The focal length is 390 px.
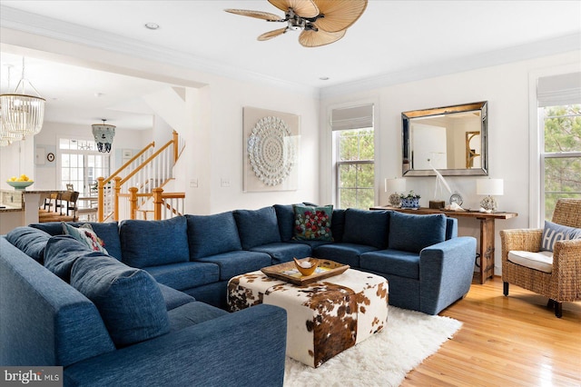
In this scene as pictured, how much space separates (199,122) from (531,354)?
4.27 meters

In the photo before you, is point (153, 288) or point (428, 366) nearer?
point (153, 288)

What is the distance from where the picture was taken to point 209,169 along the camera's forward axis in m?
4.98

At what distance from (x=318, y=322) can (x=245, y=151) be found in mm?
3362

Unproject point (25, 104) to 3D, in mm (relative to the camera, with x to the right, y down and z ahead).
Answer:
(-3116, -1042, 4555)

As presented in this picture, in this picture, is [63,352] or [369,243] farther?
[369,243]

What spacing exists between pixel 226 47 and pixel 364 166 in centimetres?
277

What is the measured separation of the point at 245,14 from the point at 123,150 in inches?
370

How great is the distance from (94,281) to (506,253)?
12.2 feet

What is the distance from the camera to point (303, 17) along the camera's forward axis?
260 centimetres

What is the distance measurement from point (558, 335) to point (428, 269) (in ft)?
3.33

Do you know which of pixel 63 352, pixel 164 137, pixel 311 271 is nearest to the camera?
pixel 63 352

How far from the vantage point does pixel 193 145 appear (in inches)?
204

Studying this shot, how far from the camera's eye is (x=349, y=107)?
6039 millimetres

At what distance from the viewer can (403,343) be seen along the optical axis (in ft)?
8.94

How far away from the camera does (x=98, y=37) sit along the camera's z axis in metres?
3.89

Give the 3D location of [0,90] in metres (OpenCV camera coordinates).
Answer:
(-4.81, -1.71, 6.41)

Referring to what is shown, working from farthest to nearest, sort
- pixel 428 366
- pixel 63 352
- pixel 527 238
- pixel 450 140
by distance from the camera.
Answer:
pixel 450 140
pixel 527 238
pixel 428 366
pixel 63 352

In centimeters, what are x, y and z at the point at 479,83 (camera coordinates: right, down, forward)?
(233, -136, 477)

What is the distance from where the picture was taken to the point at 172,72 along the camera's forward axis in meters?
4.55

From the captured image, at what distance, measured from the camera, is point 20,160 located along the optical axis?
837 centimetres

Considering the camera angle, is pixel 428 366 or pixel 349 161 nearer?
pixel 428 366

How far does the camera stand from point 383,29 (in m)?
3.83
